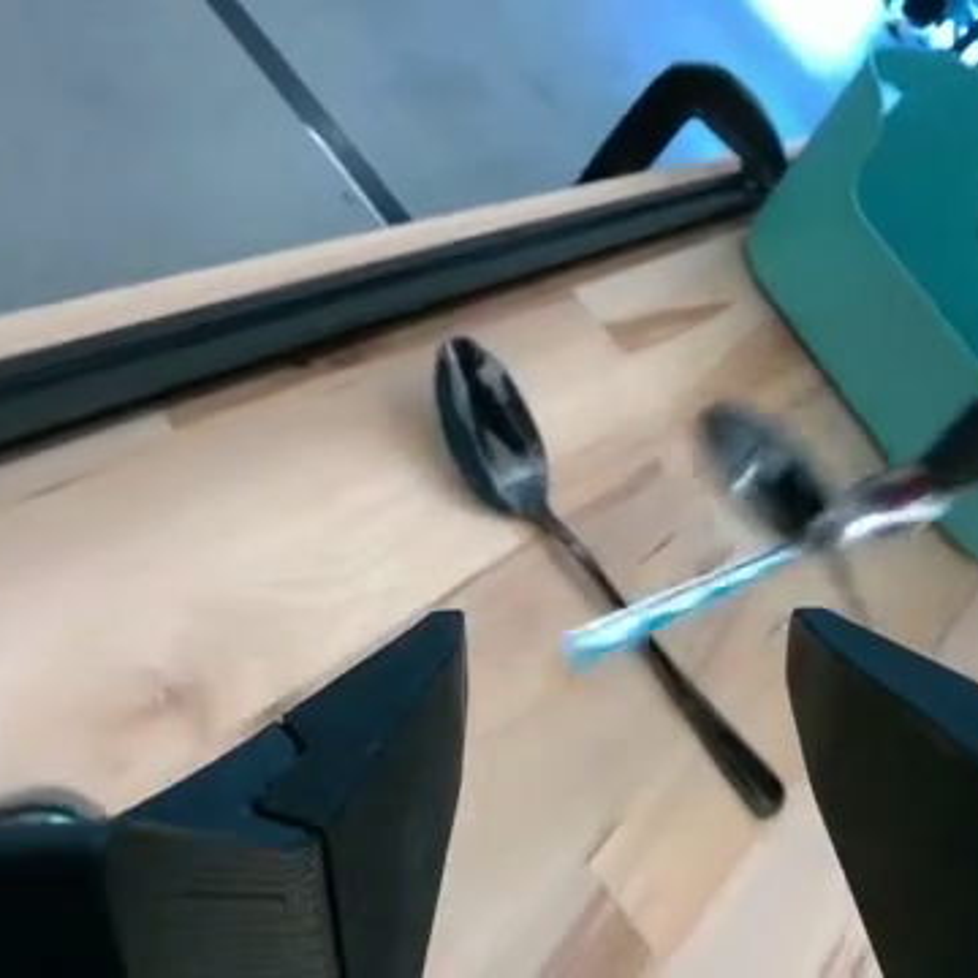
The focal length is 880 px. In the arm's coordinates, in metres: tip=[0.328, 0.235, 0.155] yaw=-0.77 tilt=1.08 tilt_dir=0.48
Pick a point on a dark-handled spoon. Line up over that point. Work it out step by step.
Dark-handled spoon: at (482, 411)
Going straight down, the gripper lands at: (267, 906)
Offset right in the picture ≈ 0.037 m
Offset up in the picture ≈ 0.160 m
Picture right, in the arm's axes = (cos(yaw), sin(yaw)) = (cos(-0.77), sin(-0.77)) = (0.718, -0.696)
Picture up, in the arm's axes = (-sin(yaw), cos(yaw)) = (0.696, 0.718)
Move = offset right * picture right + offset up * picture up = 0.037 * (0.718, -0.696) + 0.160 * (0.696, 0.718) = (0.138, 0.089) m
Goal = tip + move = (0.328, 0.235) + (0.138, 0.089) = (0.466, 0.324) m
Distance to move = sqrt(0.138^2 + 0.089^2) = 0.164 m
Already lined up (within 0.02 m)? 0.164 >= 0.02, so no
